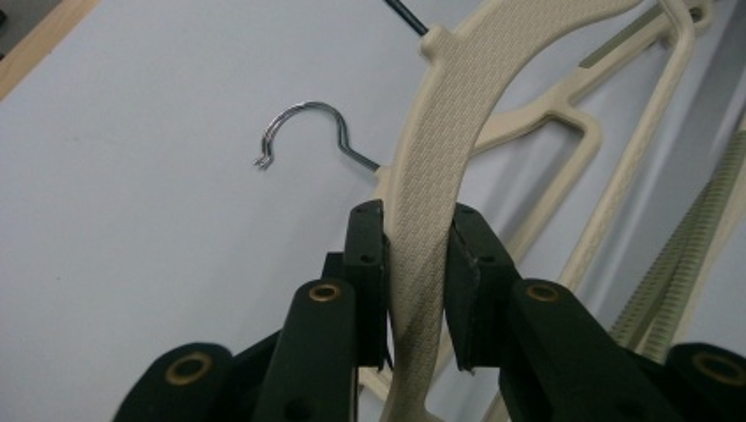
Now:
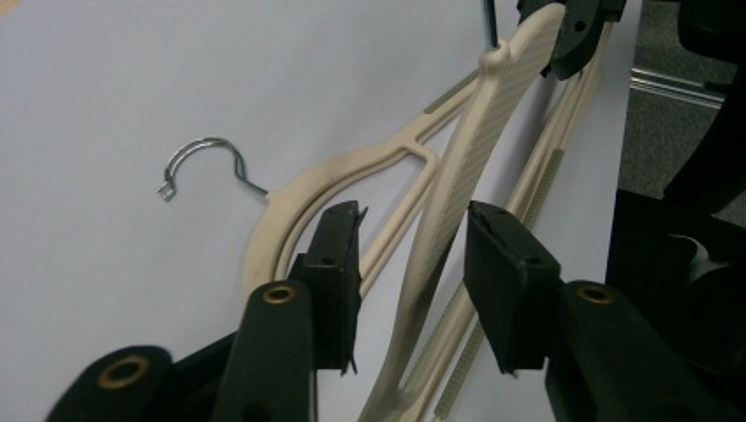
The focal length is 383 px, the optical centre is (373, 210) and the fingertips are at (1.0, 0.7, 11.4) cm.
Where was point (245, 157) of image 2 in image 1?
[350, 124]
